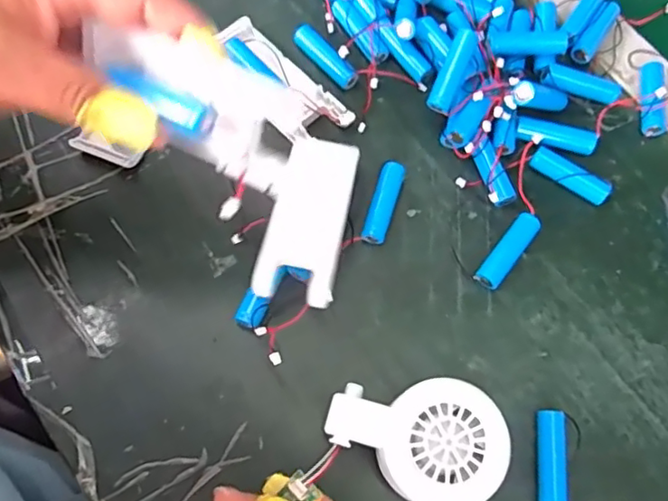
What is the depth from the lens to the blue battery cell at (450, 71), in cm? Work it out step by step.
Edges: (475, 32), (439, 113)
Physical size across the view ≈ 5.4 cm
Apparent size = √((475 - 439)² + (113 - 32)²) = 89 px
Focal length ≈ 570 px
Distance from the camera = focal length × physical size / apparent size = 570 × 5.4 / 89 = 34.6 cm
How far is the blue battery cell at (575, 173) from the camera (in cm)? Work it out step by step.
Edges: (532, 153), (608, 198)
Physical size across the view ≈ 5.5 cm
Apparent size = √((608 - 532)² + (198 - 153)²) = 88 px
Distance from the camera = focal length × physical size / apparent size = 570 × 5.5 / 88 = 35.6 cm
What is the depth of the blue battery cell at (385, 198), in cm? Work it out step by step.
Edges: (396, 161), (370, 244)
Physical size across the view ≈ 5.2 cm
Apparent size = √((396 - 370)² + (244 - 161)²) = 87 px
Distance from the camera = focal length × physical size / apparent size = 570 × 5.2 / 87 = 34.1 cm
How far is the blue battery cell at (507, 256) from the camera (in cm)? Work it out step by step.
Edges: (535, 215), (482, 286)
Physical size across the view ≈ 5.2 cm
Apparent size = √((535 - 482)² + (286 - 215)²) = 89 px
Distance from the camera = focal length × physical size / apparent size = 570 × 5.2 / 89 = 33.3 cm
